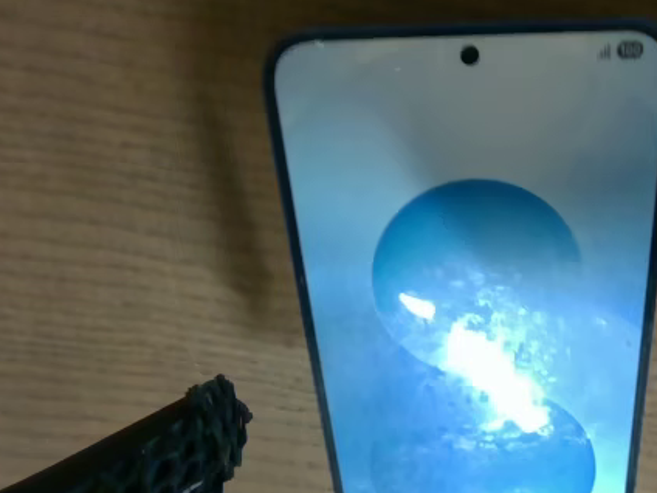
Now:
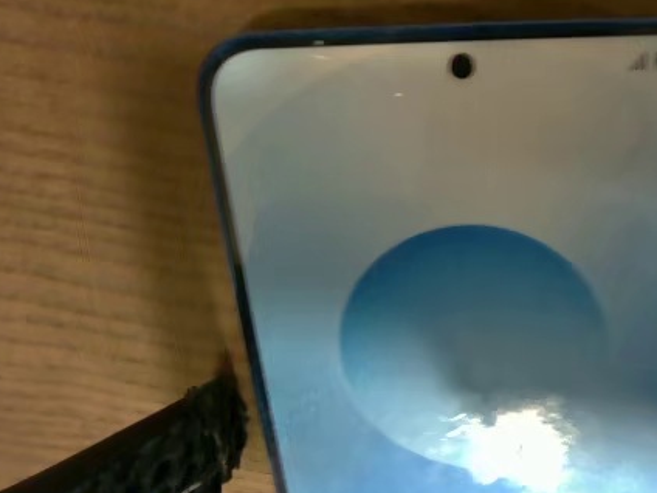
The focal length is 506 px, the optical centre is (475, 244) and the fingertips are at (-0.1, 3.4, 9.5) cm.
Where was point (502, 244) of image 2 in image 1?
[501, 193]
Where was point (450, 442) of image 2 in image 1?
[458, 353]
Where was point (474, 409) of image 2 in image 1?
[478, 326]
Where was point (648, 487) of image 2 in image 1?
[615, 385]
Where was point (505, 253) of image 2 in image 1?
[503, 200]
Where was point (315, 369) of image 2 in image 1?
[352, 297]
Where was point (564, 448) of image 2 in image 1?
[549, 358]
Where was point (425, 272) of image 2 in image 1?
[439, 215]
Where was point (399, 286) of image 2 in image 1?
[419, 228]
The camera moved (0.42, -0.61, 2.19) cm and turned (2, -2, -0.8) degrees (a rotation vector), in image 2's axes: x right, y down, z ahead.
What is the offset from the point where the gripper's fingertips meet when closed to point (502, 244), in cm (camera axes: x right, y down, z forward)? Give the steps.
Match in image 1: (501, 193)
Lens distortion: small
Without the rotation = (501, 193) rotated by (-2, 2, 0.8) degrees = (519, 211)
Disparity in y = 211 - 244 = -33 px
Pixels from centre = 211 - 244 = -33 px
Depth = (focal length * move down - pixels from centre * move ahead) / disparity = (506 * (-0.61) - (-33) * 2.19) / (-33) = (-308.66 - (-72.27)) / (-33) = -236.39 / (-33) = 7.2 cm
Right of the camera = (x - centre x) * depth / focal length = (502 - 475) * 7.2 / 506 = 0.4 cm
Down from the camera = (y - centre y) * depth / focal length = (244 - 244) * 7.2 / 506 = 0.0 cm
Offset = (right, down, depth) - fingertips = (0.4, 0.0, 7.2) - (-0.1, 3.4, 9.5) = (0.5, -3.4, -2.3) cm
Between the fingers? no
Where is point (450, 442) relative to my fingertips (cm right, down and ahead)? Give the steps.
Match in image 1: (458, 353)
Lens distortion: small
Without the rotation = (458, 353) rotated by (-2, 2, 0.8) degrees = (474, 371)
Disparity in y = 371 - 442 = -71 px
Pixels from centre = 371 - 244 = 127 px
Depth = (focal length * move down - pixels from centre * move ahead) / disparity = (506 * (-0.61) - 127 * 2.19) / (-71) = (-308.66 - 278.13) / (-71) = -586.79 / (-71) = 8.3 cm
Right of the camera = (x - centre x) * depth / focal length = (450 - 475) * 8.3 / 506 = -0.4 cm
Down from the camera = (y - centre y) * depth / focal length = (442 - 244) * 8.3 / 506 = 3.2 cm
Offset = (right, down, depth) - fingertips = (-0.4, 3.2, 8.3) - (-0.1, 3.4, 9.5) = (-0.3, -0.2, -1.2) cm
Between the fingers? yes
